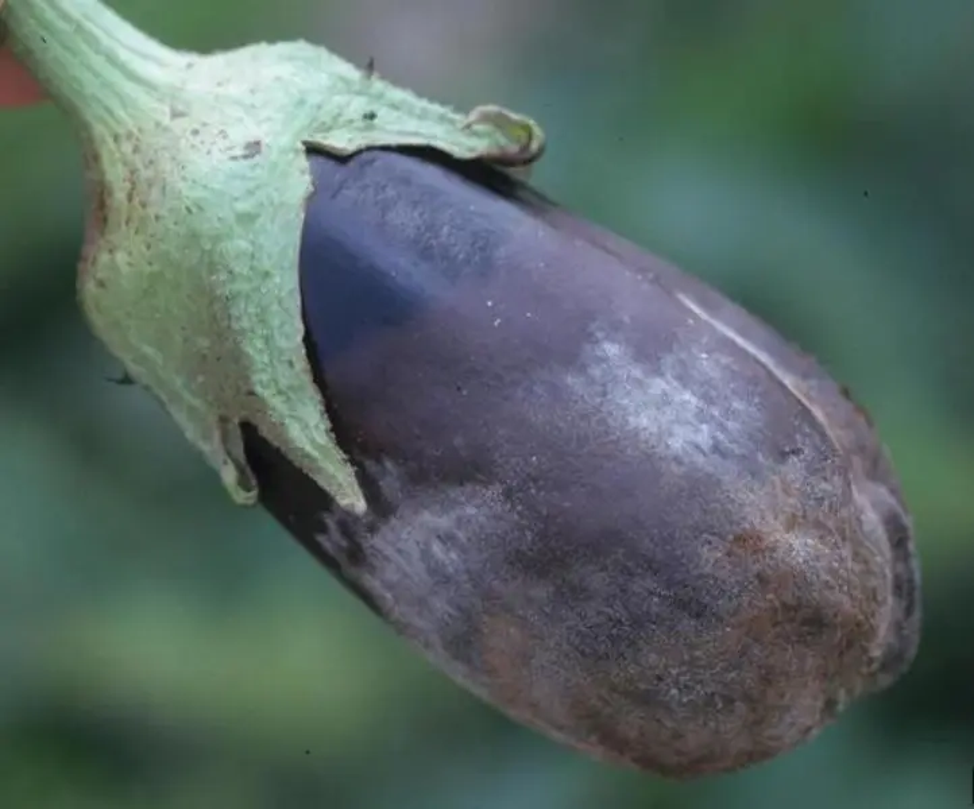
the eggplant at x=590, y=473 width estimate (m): 0.07
